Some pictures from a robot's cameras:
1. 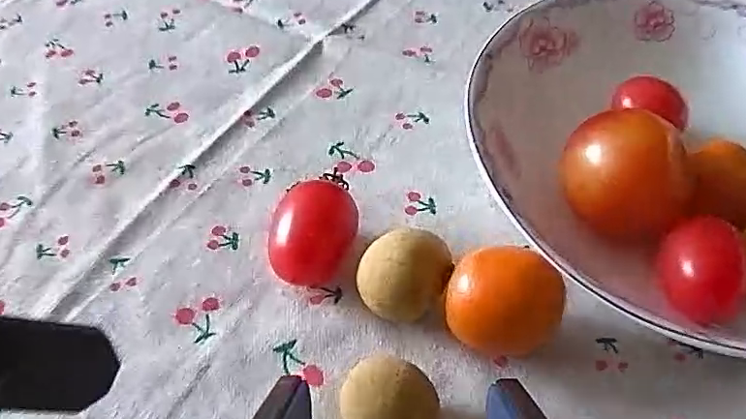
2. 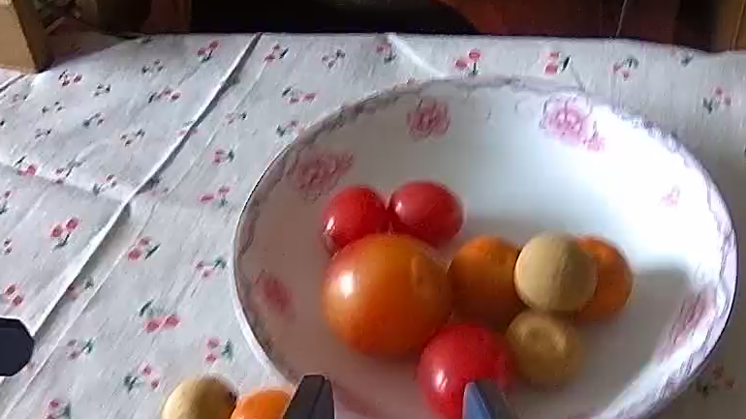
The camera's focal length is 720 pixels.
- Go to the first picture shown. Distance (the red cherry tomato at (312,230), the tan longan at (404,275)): 3.1 centimeters
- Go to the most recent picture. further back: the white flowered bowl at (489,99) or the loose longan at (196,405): The white flowered bowl
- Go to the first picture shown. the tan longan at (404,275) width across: 2.4 centimeters
